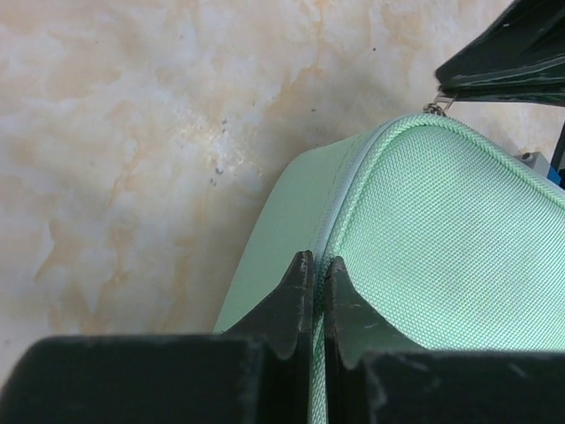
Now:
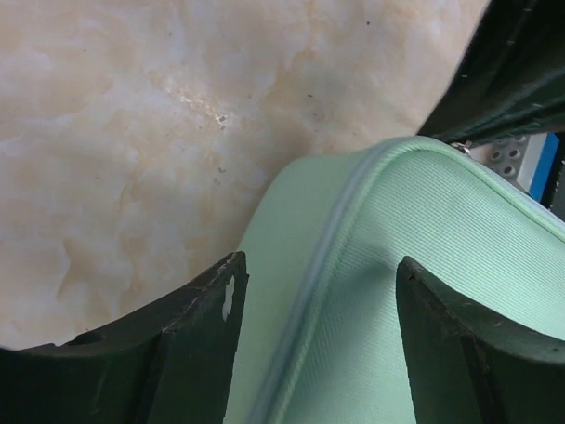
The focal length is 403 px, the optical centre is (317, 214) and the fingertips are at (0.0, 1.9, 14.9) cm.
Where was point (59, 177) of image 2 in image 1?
[54, 158]
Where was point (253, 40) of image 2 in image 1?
[261, 52]
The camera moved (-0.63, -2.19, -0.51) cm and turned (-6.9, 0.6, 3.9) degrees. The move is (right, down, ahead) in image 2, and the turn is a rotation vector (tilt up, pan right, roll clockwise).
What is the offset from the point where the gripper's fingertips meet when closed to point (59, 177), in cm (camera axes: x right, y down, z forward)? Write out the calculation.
Same point in image 1: (54, 158)
Lens distortion: small
Corrected for the turn = (54, 158) rotated by (6.9, -0.6, -3.9) degrees = (37, 126)
Parallax in y = 126 - 177 = -51 px
Pixels from centre = 126 - 214 = -88 px
Depth = (focal length × move down - pixels from centre × move ahead) / parallax = (403 × (-2.19) - (-88) × (-0.51)) / (-51) = (-882.57 - 44.88) / (-51) = -927.45 / (-51) = 18.2 cm
Right of the camera ≈ -11.8 cm
Down from the camera ≈ -1.7 cm
From the fingertips = (right, down, depth) - fingertips = (-11.8, -1.7, 18.2) - (0.0, 1.9, 14.9) = (-11.8, -3.6, 3.3) cm
If I closed now, would that point be between the fingertips? no
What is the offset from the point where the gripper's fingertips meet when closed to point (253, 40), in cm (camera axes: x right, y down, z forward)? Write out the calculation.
Same point in image 1: (261, 52)
Lens distortion: small
Corrected for the turn = (261, 52) rotated by (6.9, -0.6, -3.9) degrees = (240, -3)
Parallax in y = -3 - 40 = -43 px
Pixels from centre = -3 - 214 = -217 px
Depth = (focal length × move down - pixels from centre × move ahead) / parallax = (403 × (-2.19) - (-217) × (-0.51)) / (-43) = (-882.57 - 110.67) / (-43) = -993.24 / (-43) = 23.1 cm
Right of the camera = (x - centre x) × depth / focal length = (253 - 317) × 23.1 / 403 = -3.7 cm
Down from the camera = (y - centre y) × depth / focal length = (40 - 214) × 23.1 / 403 = -10.0 cm
From the fingertips = (right, down, depth) - fingertips = (-3.7, -10.0, 23.1) - (0.0, 1.9, 14.9) = (-3.7, -11.9, 8.2) cm
If I closed now, would that point be between the fingertips? no
